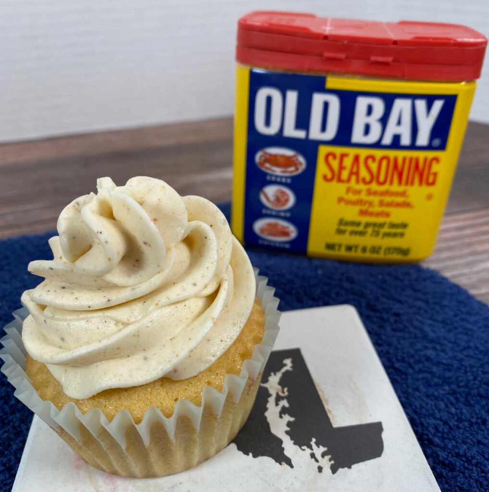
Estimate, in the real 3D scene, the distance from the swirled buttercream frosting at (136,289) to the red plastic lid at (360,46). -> 12.3 cm
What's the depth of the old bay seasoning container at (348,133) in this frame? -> 28.1 cm
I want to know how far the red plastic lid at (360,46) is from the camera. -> 26.5 cm
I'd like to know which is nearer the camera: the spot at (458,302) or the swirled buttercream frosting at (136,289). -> the swirled buttercream frosting at (136,289)
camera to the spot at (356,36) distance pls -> 26.4 cm
